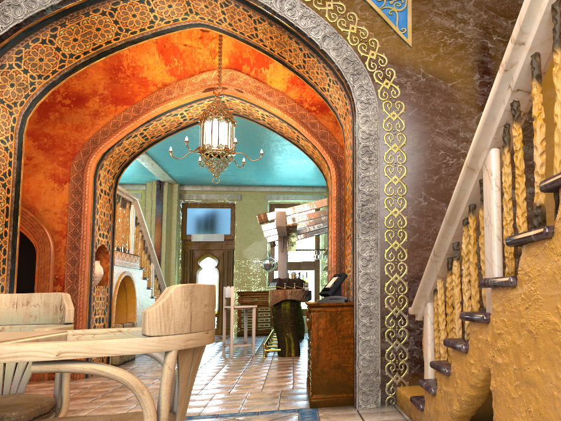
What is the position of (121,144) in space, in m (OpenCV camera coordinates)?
(-2.44, -1.02, 9.21)

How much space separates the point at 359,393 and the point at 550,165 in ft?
9.98

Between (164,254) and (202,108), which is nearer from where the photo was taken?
(202,108)

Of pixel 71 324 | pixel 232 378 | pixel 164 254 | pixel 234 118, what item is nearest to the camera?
pixel 71 324

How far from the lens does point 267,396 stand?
19.8 feet

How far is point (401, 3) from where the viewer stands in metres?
5.79

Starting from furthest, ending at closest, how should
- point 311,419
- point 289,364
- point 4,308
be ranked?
1. point 289,364
2. point 311,419
3. point 4,308

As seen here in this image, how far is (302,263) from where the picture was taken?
54.0 ft

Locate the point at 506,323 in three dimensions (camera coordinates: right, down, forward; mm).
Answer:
(1092, 549, 2406)

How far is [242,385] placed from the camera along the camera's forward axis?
6908 millimetres

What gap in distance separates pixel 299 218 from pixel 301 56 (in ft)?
17.6

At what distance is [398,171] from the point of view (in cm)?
551

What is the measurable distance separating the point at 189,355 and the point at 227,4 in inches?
199

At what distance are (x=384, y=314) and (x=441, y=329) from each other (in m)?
1.50

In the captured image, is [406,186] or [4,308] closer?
[4,308]

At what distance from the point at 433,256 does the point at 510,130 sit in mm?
1304

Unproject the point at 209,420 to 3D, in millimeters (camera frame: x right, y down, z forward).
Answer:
(-616, 1931, 5062)

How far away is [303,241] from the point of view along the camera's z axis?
16.6 m

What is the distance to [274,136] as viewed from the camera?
1152 cm

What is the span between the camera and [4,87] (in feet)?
20.4

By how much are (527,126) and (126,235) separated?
779 cm

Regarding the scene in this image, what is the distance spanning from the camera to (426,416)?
12.8 ft

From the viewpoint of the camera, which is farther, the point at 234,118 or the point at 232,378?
the point at 234,118
